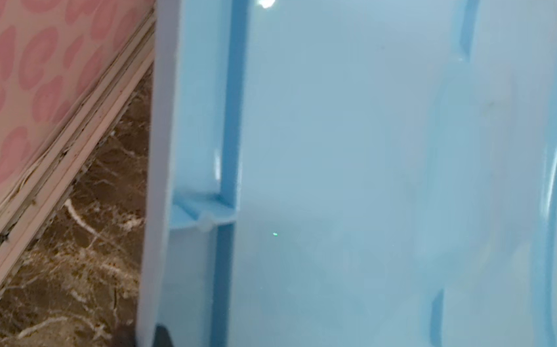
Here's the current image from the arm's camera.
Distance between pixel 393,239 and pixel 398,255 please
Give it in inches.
0.2 inches
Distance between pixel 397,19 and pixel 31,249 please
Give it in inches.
14.1 inches
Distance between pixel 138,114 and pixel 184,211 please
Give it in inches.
15.4 inches
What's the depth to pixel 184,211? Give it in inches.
3.8 inches
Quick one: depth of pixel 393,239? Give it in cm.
15.5 centimetres
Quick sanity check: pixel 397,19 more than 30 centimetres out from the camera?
no
